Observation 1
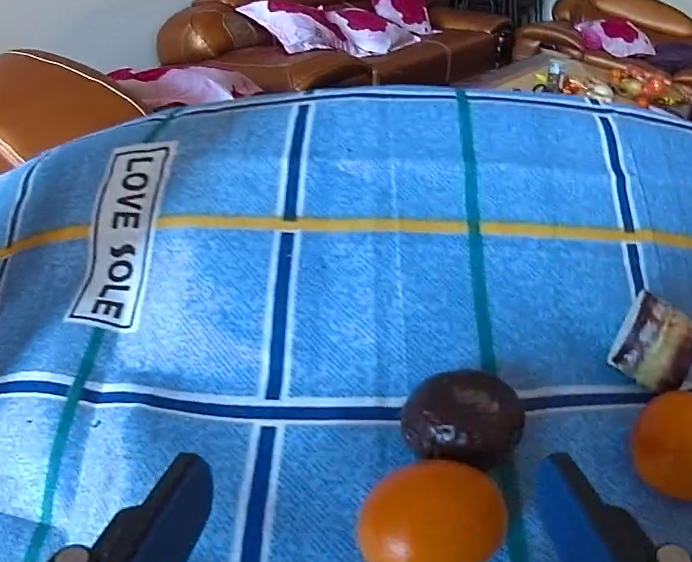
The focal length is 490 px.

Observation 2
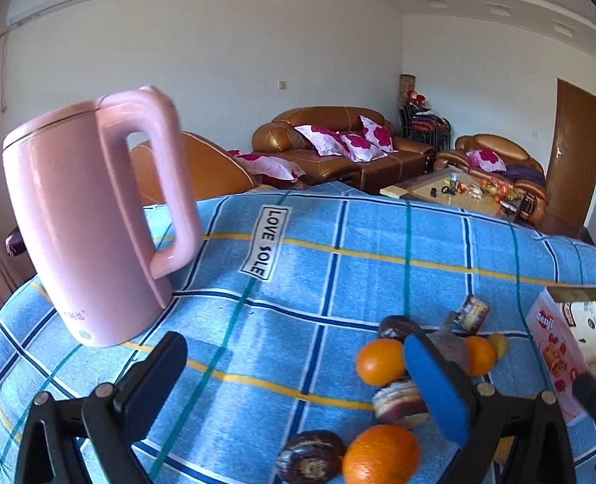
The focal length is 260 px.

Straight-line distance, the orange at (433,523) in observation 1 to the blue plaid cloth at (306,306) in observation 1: 10.2 centimeters.
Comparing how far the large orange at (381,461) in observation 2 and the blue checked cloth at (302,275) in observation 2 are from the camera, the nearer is the large orange.
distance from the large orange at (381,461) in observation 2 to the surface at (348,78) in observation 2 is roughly 349.5 centimeters
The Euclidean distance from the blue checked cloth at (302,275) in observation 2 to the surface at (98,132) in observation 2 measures 22.6 centimeters.
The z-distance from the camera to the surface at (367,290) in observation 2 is 24.9 centimeters.
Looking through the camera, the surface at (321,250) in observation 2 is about 27.6 centimeters away.
